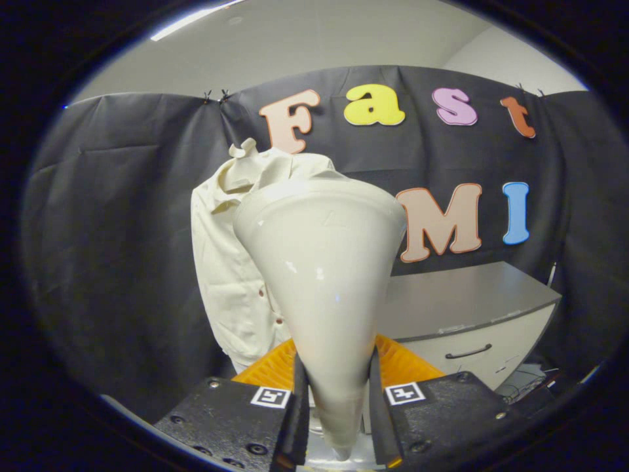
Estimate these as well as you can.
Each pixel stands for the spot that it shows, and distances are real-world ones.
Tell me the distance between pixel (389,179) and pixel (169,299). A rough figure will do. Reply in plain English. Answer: It's about 929 mm.
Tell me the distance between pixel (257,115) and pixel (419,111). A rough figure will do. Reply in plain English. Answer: It's about 682 mm.
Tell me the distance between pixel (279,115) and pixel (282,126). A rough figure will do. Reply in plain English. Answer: It's about 70 mm.
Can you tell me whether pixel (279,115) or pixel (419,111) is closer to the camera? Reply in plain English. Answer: It looks like pixel (419,111) is nearer.
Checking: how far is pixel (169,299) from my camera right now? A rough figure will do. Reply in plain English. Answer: It's roughly 587 mm from the lens.
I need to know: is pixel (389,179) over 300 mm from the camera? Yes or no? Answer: Yes.
